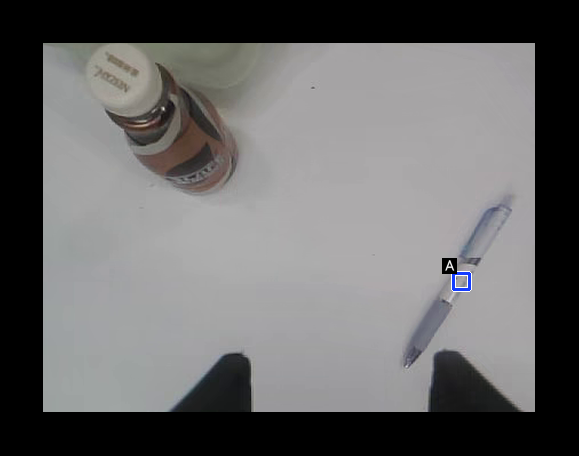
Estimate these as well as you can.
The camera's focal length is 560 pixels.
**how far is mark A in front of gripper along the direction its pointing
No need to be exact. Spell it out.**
Eleven inches.

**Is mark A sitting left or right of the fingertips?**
Right.

